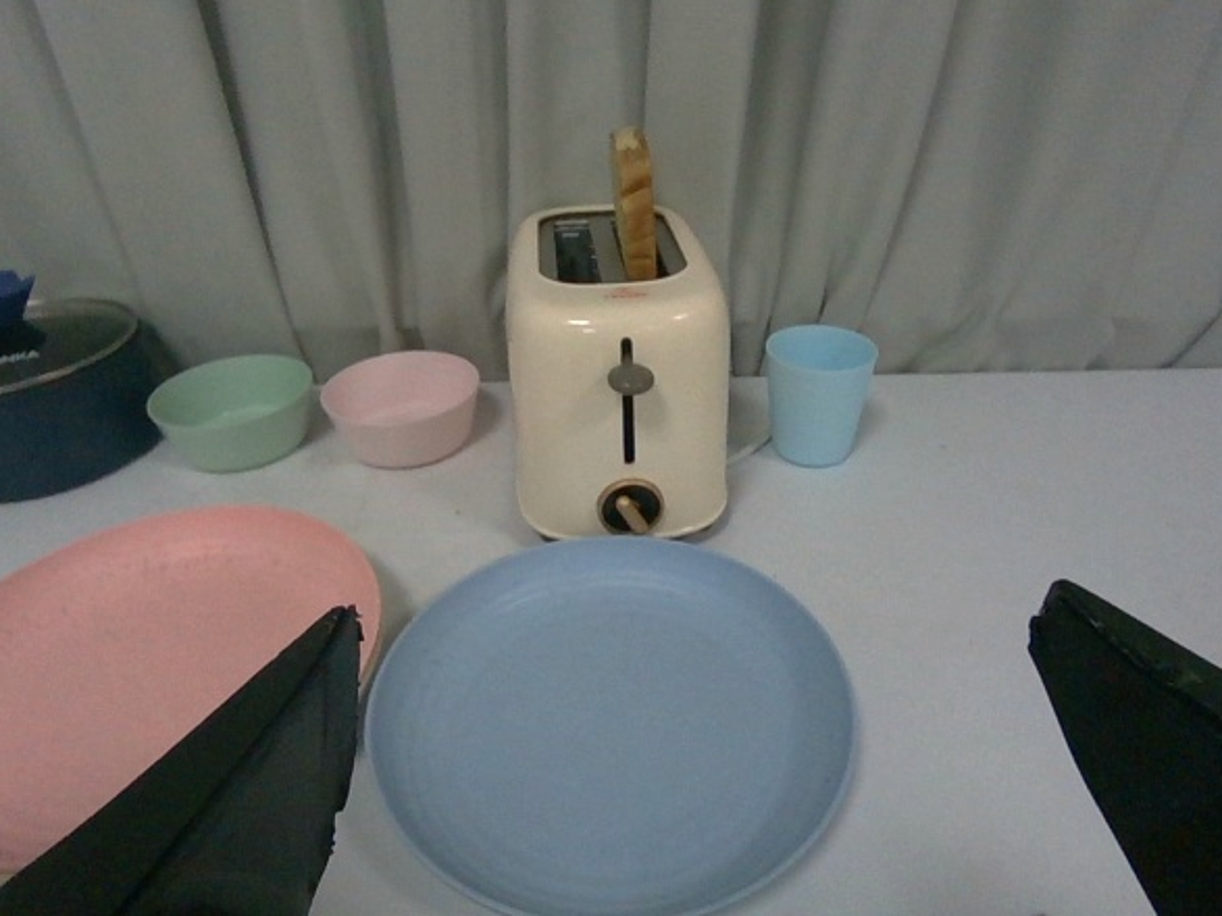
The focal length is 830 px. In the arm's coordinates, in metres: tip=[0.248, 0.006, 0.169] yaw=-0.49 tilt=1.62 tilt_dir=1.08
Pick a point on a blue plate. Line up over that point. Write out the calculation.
Blue plate: pixel (611, 731)
Spot straight below the gripper: below the picture
Gap right in the picture: about -0.009 m
Gap up in the picture: about 0.210 m
Picture right, in the arm's axes = (cos(yaw), sin(yaw)) = (cos(-0.49), sin(-0.49)) = (0.882, -0.471)
Picture up, in the arm's axes = (-sin(yaw), cos(yaw)) = (0.471, 0.882)
Move = gap right * picture right + gap up * picture up = -0.009 * (0.882, -0.471) + 0.210 * (0.471, 0.882) = (0.091, 0.189) m
New position = tip + move = (0.248, 0.006) + (0.091, 0.189) = (0.339, 0.195) m
Length of the move = sqrt(0.091^2 + 0.189^2) = 0.210 m
Lined up before moving (within 0.02 m)? 0.210 >= 0.02, so no
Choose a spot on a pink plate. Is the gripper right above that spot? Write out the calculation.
Pink plate: pixel (119, 654)
Spot straight below the gripper: below the picture
Gap right in the picture: about -0.276 m
Gap up in the picture: about 0.260 m
Picture right, in the arm's axes = (cos(yaw), sin(yaw)) = (cos(-0.49), sin(-0.49)) = (0.882, -0.471)
Picture up, in the arm's axes = (-sin(yaw), cos(yaw)) = (0.471, 0.882)
Move = gap right * picture right + gap up * picture up = -0.276 * (0.882, -0.471) + 0.260 * (0.471, 0.882) = (-0.121, 0.359) m
New position = tip + move = (0.248, 0.006) + (-0.121, 0.359) = (0.127, 0.365) m
Length of the move = sqrt((-0.121)^2 + 0.359^2) = 0.379 m
Lined up (within 0.02 m)? 0.379 >= 0.02, so no
